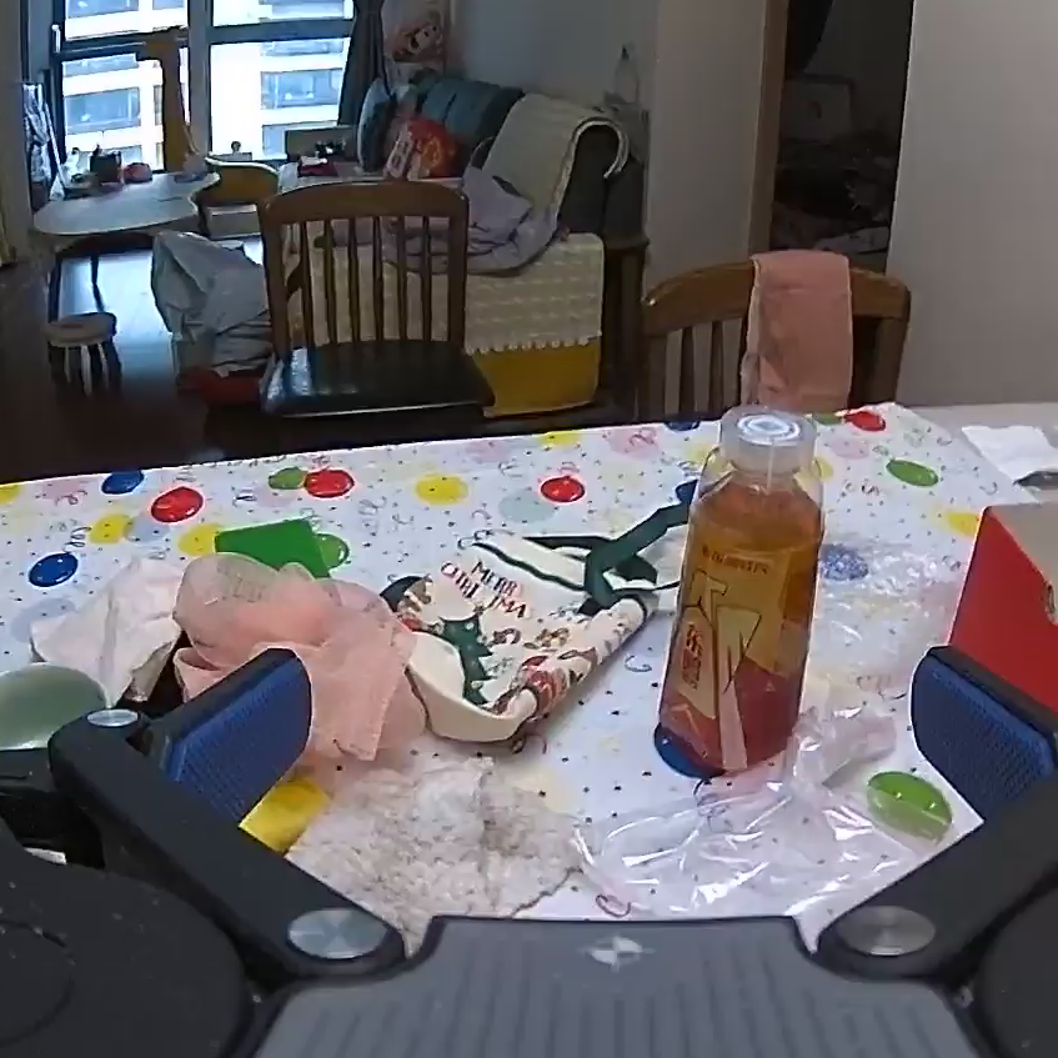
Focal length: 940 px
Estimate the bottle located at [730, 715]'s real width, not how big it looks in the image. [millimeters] About 62 millimeters
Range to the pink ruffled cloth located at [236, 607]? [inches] About 15.7 inches
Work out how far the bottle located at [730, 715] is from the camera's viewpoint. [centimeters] About 43.3 centimeters
